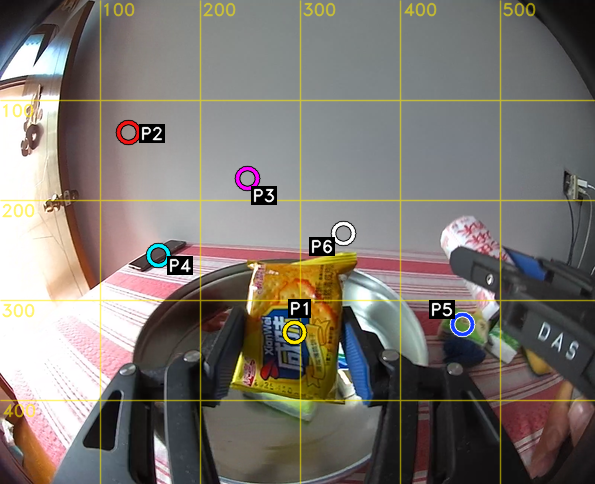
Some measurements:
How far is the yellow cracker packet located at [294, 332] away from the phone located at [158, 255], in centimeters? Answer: 48.3
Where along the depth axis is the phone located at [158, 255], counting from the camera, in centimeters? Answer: 46.8
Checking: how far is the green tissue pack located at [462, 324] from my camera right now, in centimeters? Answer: 20.2
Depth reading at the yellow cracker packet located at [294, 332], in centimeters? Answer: 10.0
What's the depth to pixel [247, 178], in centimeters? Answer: 46.2
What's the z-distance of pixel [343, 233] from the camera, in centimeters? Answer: 47.3
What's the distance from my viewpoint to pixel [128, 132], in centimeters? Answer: 45.7
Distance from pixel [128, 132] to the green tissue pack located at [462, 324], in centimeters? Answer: 83.3
